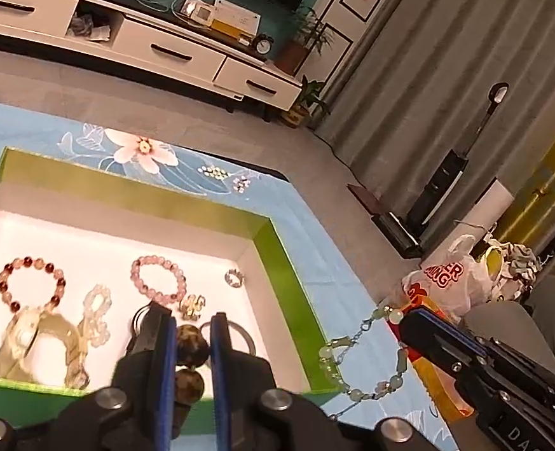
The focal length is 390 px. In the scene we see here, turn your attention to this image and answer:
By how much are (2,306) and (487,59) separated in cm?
265.7

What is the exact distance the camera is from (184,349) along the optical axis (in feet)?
0.399

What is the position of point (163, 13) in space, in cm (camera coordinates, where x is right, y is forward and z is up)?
(-52.4, 169.3, 106.8)

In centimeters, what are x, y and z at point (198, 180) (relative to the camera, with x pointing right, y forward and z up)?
(-11.3, 54.9, 6.4)

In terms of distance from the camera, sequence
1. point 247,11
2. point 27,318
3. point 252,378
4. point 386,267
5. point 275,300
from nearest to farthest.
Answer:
1. point 252,378
2. point 27,318
3. point 275,300
4. point 386,267
5. point 247,11

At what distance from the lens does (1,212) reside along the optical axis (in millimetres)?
291

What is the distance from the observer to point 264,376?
0.298 feet

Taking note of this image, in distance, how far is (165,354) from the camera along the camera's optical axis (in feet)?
0.311

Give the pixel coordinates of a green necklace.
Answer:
(364, 353)

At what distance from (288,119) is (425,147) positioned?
3.194ft

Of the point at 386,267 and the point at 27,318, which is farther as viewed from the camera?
the point at 386,267

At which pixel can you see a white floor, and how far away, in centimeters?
[149, 98], 179.7 centimeters

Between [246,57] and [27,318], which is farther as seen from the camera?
[246,57]

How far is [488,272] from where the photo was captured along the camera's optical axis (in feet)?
4.150

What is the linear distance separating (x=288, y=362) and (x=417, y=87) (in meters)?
2.528

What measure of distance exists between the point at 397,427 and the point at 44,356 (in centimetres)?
25.0

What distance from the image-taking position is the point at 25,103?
1187mm

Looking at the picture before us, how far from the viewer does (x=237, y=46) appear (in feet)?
6.487

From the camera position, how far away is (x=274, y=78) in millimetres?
2226
